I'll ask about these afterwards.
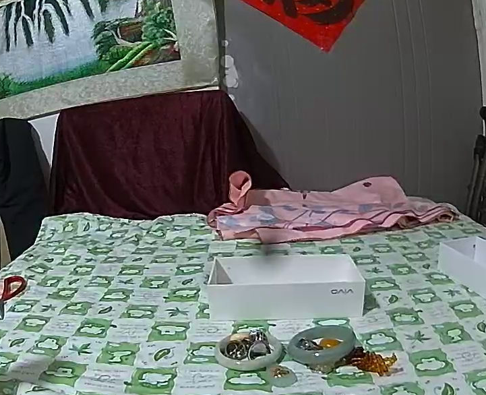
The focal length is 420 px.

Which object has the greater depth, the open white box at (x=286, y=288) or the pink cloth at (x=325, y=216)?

pink cloth

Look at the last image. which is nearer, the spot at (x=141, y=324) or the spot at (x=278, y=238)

spot at (x=141, y=324)

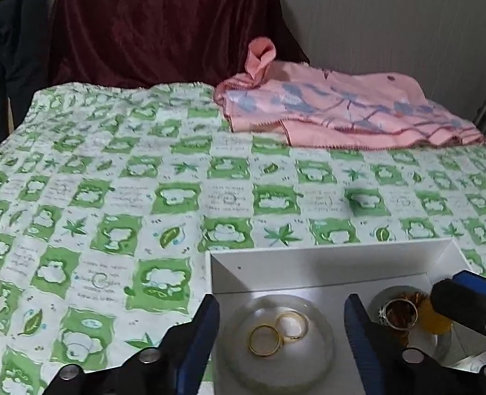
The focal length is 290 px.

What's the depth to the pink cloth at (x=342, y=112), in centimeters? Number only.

41.2

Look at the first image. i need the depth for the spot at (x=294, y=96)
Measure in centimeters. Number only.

111.9

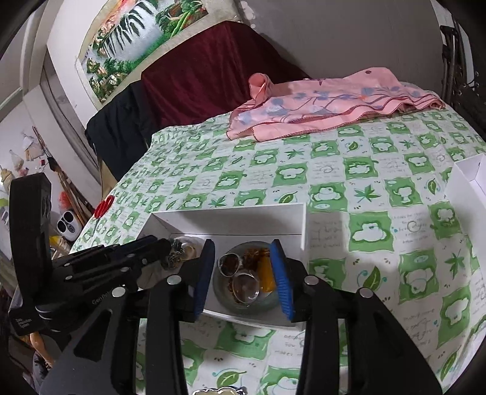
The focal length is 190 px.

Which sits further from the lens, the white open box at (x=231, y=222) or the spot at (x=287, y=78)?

spot at (x=287, y=78)

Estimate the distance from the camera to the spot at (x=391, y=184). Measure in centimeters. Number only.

16.1

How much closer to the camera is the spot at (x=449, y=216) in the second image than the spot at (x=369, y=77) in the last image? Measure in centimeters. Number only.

11.4

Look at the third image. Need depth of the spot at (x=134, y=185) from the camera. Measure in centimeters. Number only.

43.6

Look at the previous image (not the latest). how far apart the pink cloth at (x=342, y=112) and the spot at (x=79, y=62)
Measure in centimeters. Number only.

51.2

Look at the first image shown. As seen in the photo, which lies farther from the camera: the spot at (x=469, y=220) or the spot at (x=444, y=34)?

spot at (x=444, y=34)

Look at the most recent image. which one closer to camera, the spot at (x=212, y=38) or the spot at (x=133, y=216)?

spot at (x=133, y=216)

